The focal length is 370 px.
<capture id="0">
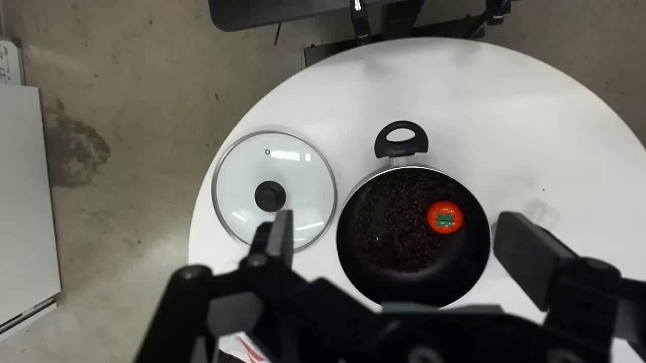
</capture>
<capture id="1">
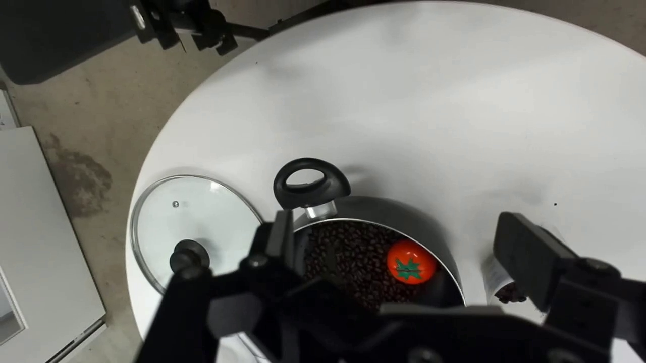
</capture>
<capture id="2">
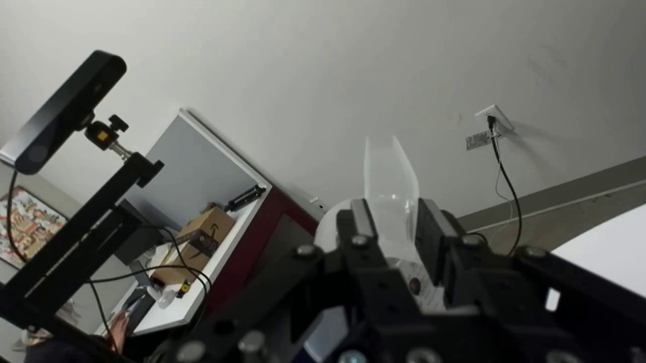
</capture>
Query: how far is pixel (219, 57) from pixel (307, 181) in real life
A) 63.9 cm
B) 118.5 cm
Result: A) 63.9 cm
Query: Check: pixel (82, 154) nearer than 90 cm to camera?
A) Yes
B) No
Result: B) No
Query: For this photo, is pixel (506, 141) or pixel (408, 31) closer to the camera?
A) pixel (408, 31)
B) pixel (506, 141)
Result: A) pixel (408, 31)
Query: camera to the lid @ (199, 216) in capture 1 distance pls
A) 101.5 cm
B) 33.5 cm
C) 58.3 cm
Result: C) 58.3 cm
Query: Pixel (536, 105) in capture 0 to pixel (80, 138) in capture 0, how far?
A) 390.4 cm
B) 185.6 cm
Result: B) 185.6 cm
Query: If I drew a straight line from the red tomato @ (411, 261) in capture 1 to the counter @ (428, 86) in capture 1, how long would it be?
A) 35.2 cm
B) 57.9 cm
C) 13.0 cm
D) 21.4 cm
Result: D) 21.4 cm
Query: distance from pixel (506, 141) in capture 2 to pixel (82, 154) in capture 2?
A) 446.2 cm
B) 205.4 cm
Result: B) 205.4 cm
